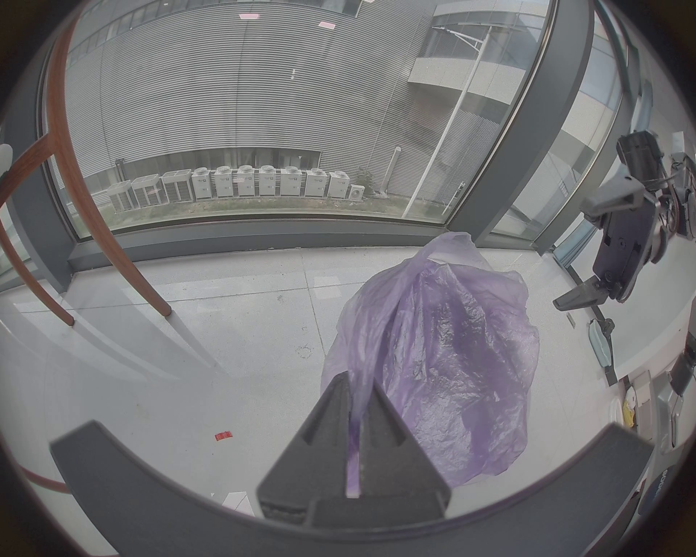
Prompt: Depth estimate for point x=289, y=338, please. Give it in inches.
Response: Roughly 14.2 inches.

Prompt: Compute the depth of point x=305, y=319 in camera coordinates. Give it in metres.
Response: Roughly 0.398 metres.

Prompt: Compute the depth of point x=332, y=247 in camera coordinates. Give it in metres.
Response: Roughly 0.563 metres.

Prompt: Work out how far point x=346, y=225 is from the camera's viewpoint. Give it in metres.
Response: Roughly 0.560 metres.

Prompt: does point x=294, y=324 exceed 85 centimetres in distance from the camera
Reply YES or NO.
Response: NO.

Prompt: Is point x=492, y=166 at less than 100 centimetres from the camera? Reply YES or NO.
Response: YES.

